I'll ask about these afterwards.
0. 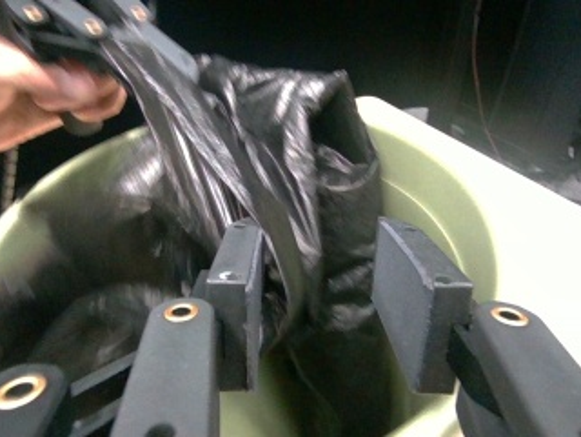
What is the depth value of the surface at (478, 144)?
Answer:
~64.7 in
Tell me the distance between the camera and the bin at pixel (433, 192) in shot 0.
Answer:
~7.9 in
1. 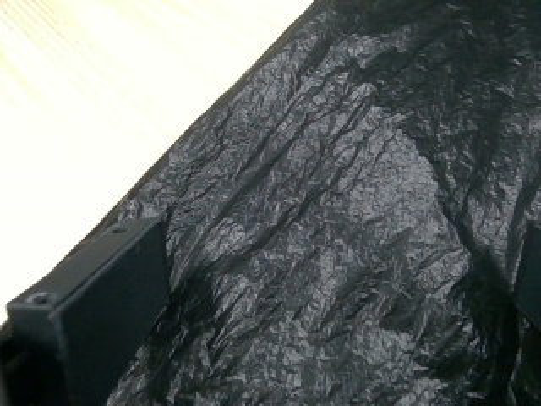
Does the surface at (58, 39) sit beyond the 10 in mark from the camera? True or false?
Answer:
False
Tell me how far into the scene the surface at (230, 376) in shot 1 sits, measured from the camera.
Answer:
~3.6 in
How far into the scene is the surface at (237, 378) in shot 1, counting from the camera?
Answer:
~3.6 in
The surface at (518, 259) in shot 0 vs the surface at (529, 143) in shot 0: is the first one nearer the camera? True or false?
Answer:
True
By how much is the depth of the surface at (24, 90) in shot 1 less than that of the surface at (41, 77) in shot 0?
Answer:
1.4 in
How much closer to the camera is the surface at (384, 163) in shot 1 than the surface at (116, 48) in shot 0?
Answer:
1.5 in
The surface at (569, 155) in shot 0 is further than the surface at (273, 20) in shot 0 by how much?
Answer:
~13.2 in
